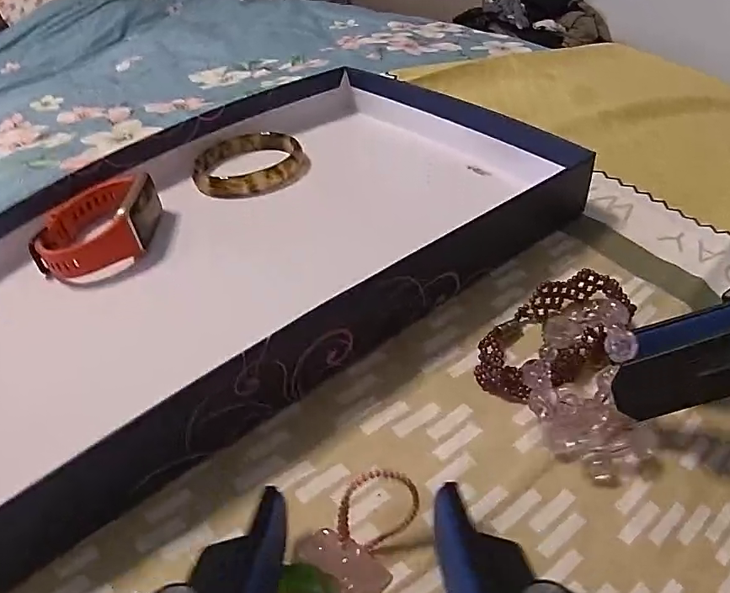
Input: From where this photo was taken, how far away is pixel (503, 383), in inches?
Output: about 6 inches
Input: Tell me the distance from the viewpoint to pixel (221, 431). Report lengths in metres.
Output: about 0.14 metres
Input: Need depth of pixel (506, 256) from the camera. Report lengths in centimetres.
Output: about 21 centimetres
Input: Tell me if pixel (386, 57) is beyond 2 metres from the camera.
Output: no
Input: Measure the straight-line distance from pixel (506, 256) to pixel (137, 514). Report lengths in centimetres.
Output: about 17 centimetres
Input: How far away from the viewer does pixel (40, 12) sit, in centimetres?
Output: about 138 centimetres
